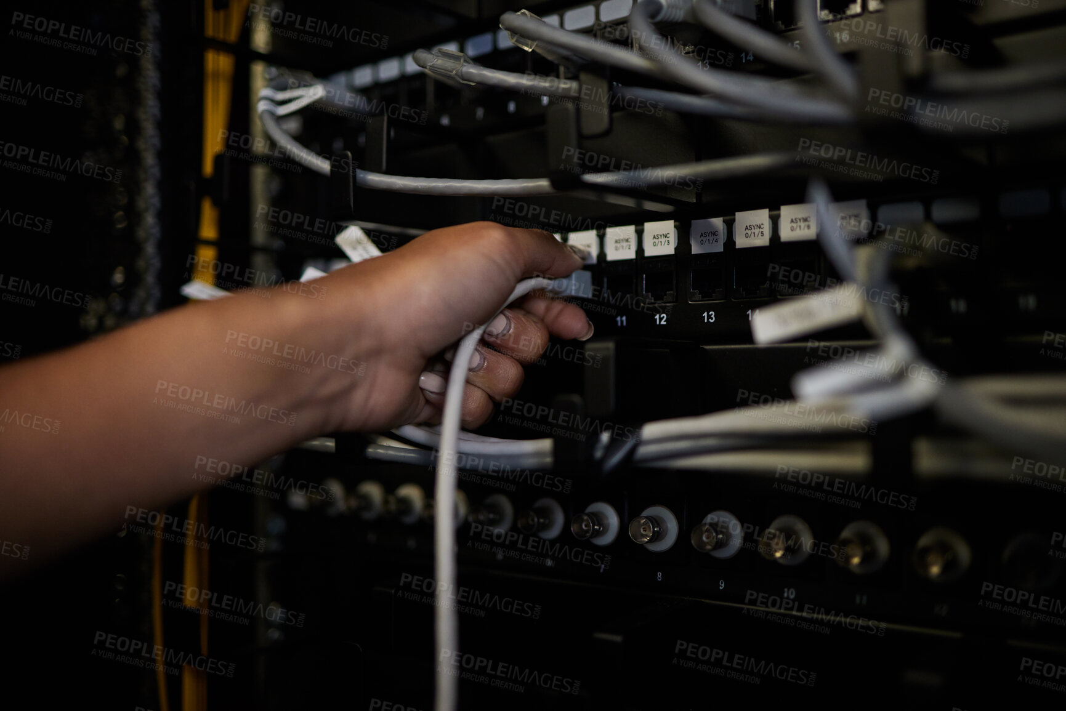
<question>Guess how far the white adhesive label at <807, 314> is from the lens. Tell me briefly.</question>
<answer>Around 311 millimeters.</answer>
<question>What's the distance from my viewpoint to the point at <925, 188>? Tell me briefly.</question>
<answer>Close to 378 millimeters.</answer>
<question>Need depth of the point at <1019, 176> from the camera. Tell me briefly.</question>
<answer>Roughly 360 millimeters from the viewpoint.</answer>
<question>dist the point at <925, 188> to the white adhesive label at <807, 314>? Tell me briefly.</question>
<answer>~108 millimeters</answer>
